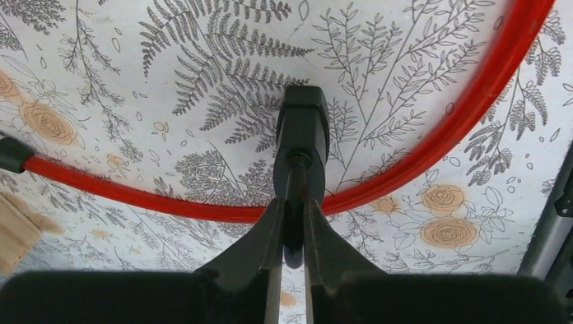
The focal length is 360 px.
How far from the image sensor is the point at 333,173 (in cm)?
23.4

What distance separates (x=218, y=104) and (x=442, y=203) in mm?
158

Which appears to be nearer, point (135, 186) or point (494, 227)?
point (494, 227)

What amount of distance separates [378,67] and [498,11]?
0.055m

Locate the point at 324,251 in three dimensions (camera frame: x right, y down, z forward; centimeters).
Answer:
(1.0, 2.2, 8.9)

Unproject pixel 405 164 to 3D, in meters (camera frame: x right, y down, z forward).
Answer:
(0.071, 0.001, 0.208)

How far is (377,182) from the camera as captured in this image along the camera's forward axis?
223mm

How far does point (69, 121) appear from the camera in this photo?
25.5cm

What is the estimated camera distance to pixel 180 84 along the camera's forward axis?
0.208 meters

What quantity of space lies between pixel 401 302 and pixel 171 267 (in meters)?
0.406

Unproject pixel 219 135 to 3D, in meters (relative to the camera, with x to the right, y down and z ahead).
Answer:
(-0.043, -0.017, 0.231)

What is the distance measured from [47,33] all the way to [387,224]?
0.249 m

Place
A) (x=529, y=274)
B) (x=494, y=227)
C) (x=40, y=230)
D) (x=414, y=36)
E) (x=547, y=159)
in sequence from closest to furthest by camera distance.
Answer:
1. (x=414, y=36)
2. (x=547, y=159)
3. (x=494, y=227)
4. (x=529, y=274)
5. (x=40, y=230)

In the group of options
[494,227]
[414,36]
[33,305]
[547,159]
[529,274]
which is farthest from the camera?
[529,274]

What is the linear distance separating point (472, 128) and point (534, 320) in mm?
177

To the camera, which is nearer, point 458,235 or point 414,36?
point 414,36

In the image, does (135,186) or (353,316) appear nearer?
(353,316)

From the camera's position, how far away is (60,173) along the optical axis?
0.289 m

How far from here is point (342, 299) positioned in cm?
4.2

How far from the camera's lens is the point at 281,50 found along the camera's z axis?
7.00 inches

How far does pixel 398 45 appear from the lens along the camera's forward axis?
162mm

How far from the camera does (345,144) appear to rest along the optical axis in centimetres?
21.3

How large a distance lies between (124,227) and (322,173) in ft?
0.879
